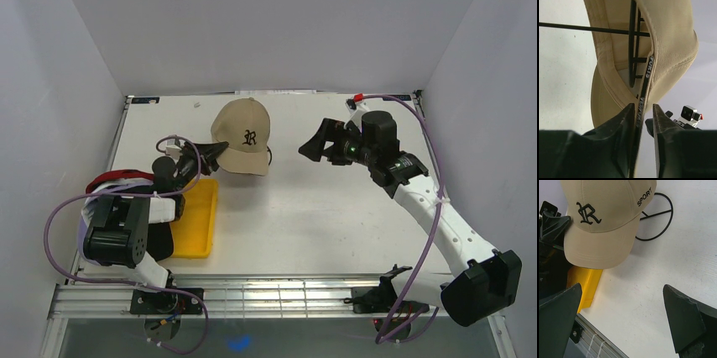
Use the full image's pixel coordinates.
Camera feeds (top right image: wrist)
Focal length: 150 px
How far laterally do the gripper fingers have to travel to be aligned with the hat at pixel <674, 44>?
right: 1.2 in
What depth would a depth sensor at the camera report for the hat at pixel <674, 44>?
5.4 in
